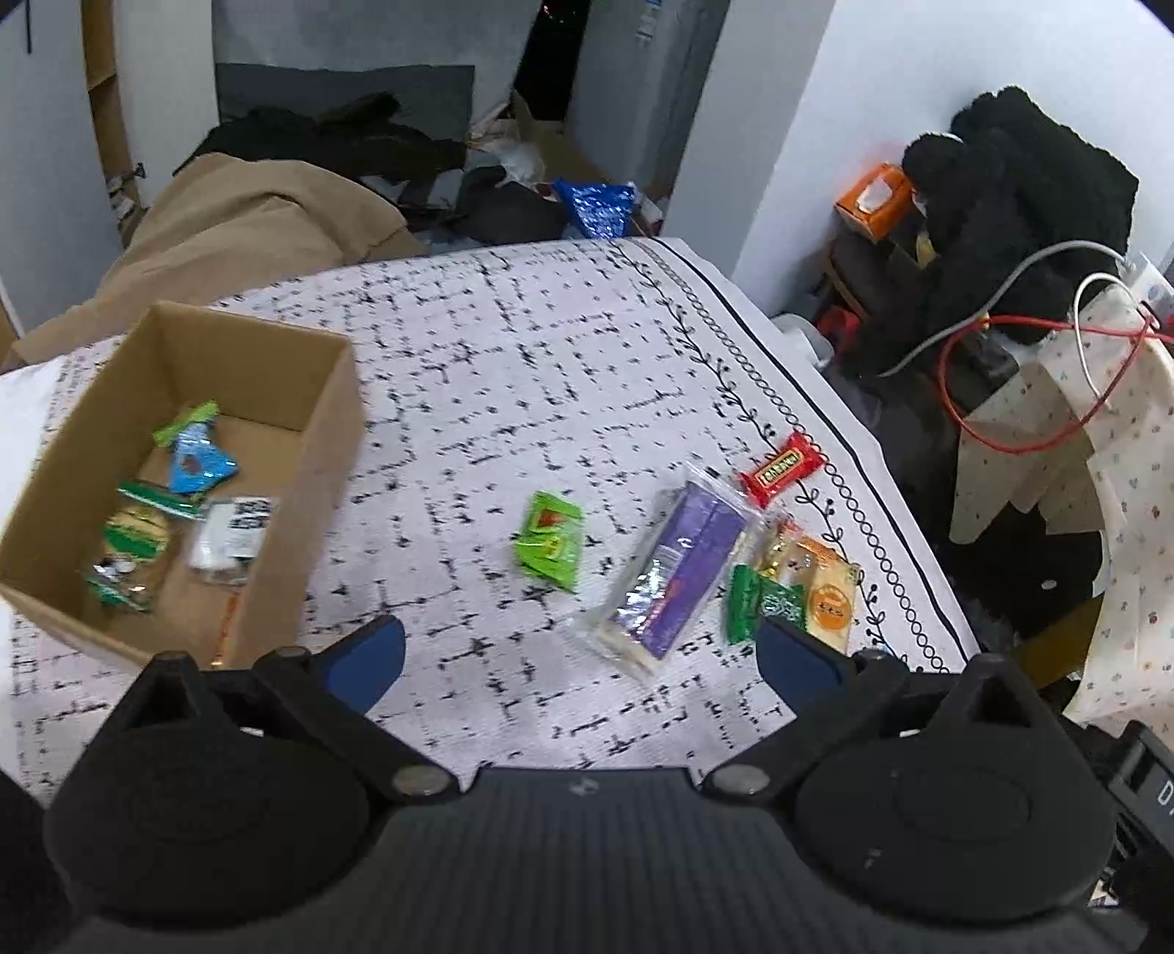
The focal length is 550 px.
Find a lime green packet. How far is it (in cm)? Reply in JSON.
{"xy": [552, 540], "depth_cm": 30.0}
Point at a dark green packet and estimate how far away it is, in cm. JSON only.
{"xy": [764, 602], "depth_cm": 29.7}
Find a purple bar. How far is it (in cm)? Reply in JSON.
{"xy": [672, 569], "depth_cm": 29.3}
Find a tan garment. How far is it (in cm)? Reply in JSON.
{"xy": [243, 221], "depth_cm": 58.3}
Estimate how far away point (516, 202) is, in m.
1.303
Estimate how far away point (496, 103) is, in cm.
154.7
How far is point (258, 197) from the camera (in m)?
0.625
